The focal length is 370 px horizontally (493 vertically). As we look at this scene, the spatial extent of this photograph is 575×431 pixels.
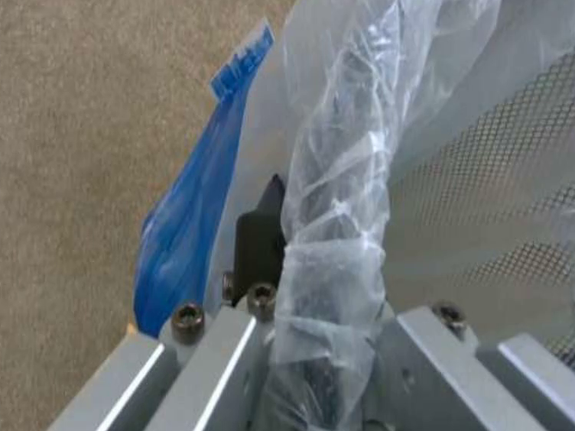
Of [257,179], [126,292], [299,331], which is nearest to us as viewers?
[299,331]

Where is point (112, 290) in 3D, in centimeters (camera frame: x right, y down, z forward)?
(-15.8, 5.1, 32.5)

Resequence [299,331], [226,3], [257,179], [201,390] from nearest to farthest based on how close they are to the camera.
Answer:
1. [201,390]
2. [299,331]
3. [257,179]
4. [226,3]

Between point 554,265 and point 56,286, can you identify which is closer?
point 554,265

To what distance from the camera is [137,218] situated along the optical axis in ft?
1.141

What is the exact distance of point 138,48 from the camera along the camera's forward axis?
37.6 cm

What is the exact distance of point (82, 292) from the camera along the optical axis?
1.023 ft

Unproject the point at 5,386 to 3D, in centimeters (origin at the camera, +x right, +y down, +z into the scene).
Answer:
(-21.9, 10.0, 27.2)

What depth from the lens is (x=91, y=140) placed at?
33.6 centimetres

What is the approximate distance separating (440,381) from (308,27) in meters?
0.088

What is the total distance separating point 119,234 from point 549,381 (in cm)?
33.3

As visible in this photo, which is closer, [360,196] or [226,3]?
[360,196]

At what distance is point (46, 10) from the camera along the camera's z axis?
0.332 m

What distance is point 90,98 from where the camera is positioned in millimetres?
342

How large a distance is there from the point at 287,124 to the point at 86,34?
1.026 ft

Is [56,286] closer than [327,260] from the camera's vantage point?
No

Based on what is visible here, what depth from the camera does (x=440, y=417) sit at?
0.077 metres

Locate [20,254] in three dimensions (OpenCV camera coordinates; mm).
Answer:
(-222, 25, 291)

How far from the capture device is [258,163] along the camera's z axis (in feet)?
0.487

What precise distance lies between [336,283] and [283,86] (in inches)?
2.36

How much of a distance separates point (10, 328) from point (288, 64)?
0.289 metres

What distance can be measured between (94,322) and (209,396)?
0.953 feet

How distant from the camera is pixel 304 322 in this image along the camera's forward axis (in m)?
0.096
